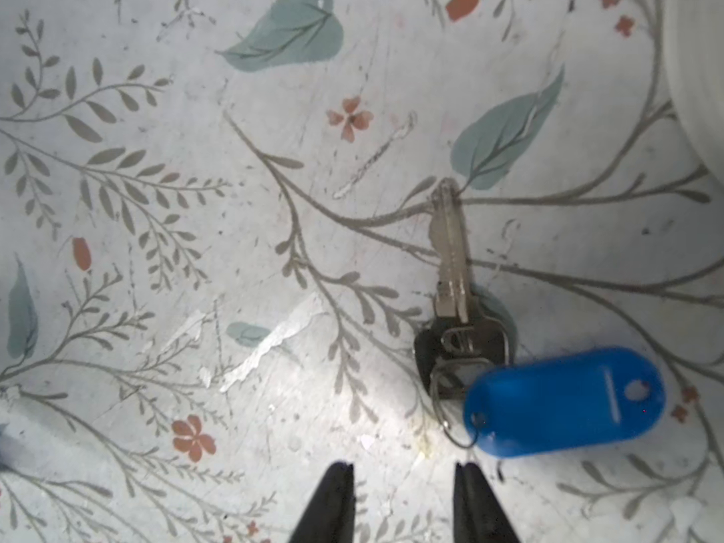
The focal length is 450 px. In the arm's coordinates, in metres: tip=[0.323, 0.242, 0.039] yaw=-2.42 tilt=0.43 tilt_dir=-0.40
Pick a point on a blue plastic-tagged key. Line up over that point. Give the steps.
Blue plastic-tagged key: pixel (590, 398)
Going straight down, the gripper lands at: (420, 420)
Error right in the image: about 0.043 m
Error up in the image: about 0.011 m
Image right, in the arm's axes = (cos(yaw), sin(yaw)) = (cos(-2.42), sin(-2.42)) = (-0.751, -0.661)
Image up, in the arm's axes = (-sin(yaw), cos(yaw)) = (0.661, -0.751)
Move = error right * image right + error up * image up = 0.043 * (-0.751, -0.661) + 0.011 * (0.661, -0.751) = (-0.025, -0.037) m
Target = tip + move = (0.323, 0.242) + (-0.025, -0.037) = (0.298, 0.205) m
Length of the move = sqrt((-0.025)^2 + (-0.037)^2) = 0.045 m
Lined up before the move (within 0.02 m)? 0.045 >= 0.02, so no
